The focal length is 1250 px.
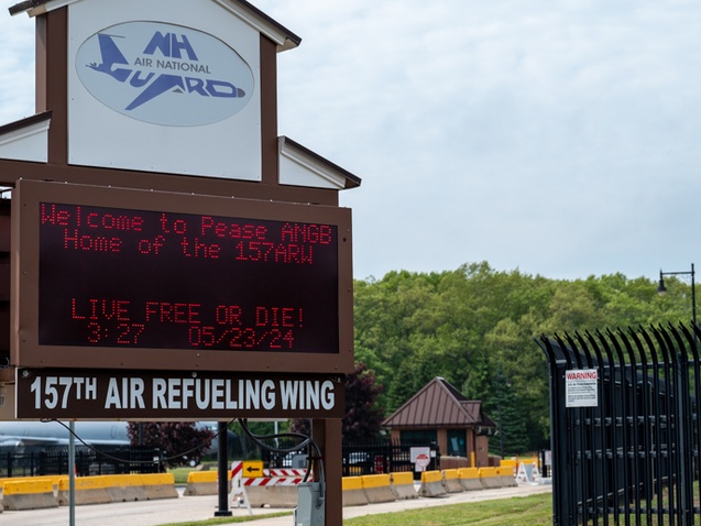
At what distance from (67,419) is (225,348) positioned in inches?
51.7

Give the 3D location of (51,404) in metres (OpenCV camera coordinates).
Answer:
(-2.25, 1.06, 9.52)

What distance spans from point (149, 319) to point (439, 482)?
25.5m

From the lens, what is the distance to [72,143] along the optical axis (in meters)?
10.2

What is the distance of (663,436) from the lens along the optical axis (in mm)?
17473

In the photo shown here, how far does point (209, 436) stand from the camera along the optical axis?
53.3 meters

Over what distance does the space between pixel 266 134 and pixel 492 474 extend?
2920 cm

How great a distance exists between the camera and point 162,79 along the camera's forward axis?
1071cm

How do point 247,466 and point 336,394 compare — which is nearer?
point 336,394

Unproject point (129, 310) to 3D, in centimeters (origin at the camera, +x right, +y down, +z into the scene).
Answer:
(-168, 36, 961)

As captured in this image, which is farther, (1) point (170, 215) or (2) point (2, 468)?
(2) point (2, 468)

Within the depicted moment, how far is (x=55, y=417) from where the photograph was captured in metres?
9.43

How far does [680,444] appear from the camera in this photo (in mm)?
14438

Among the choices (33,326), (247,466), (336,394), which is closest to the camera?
(33,326)

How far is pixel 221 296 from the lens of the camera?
9999 mm

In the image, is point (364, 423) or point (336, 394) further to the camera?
point (364, 423)

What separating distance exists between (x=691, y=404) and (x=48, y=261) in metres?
8.83

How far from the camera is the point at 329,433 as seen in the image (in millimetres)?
11270

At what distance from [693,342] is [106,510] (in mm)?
19738

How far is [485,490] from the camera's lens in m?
36.9

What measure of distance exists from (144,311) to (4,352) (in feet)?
3.59

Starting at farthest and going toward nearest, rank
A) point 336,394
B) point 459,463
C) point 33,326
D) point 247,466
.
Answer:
point 459,463, point 247,466, point 336,394, point 33,326

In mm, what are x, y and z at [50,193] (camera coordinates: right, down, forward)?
(-2244, -523, 9452)
